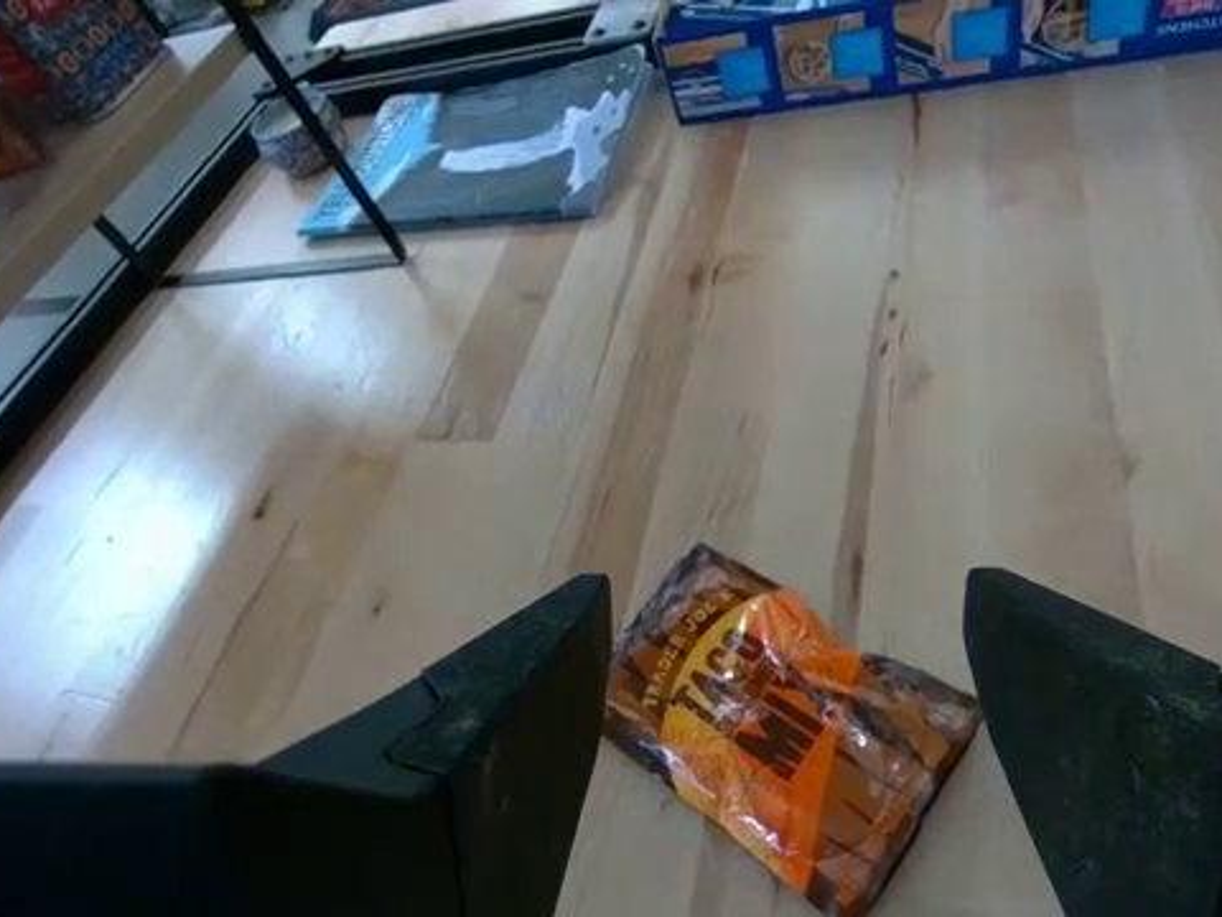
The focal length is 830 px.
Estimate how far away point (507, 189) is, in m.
0.510
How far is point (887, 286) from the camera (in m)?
0.385
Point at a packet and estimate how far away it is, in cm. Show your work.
Position in the image: (795, 734)
Endpoints: (716, 821), (827, 632)
Span in the image = √((827 − 716)² + (821 − 632)²) = 219 px
Actual span ≈ 6.9 cm
Distance = focal length × actual span ÷ span in the image = 830 × 6.9 ÷ 219 = 26.2 cm
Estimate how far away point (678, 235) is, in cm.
44.8
